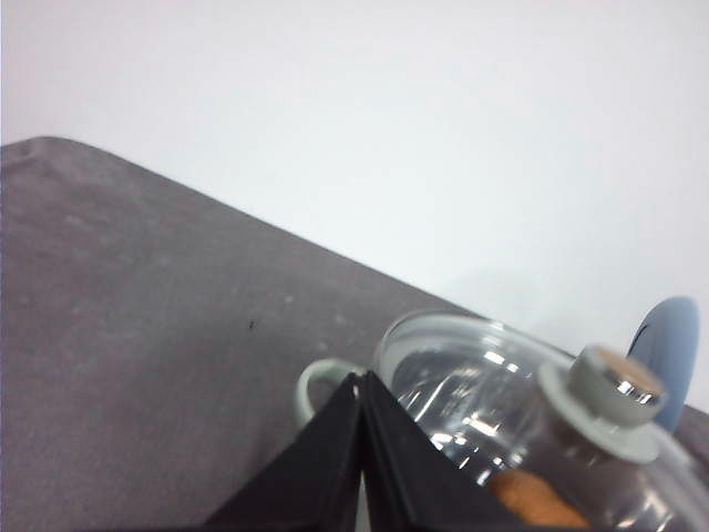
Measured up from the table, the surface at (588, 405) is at 174 millimeters.
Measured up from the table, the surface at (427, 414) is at 80 millimeters.
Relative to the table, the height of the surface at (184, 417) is 0 millimeters.
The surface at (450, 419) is 78 millimeters above the table.
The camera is 276 millimeters above the table.
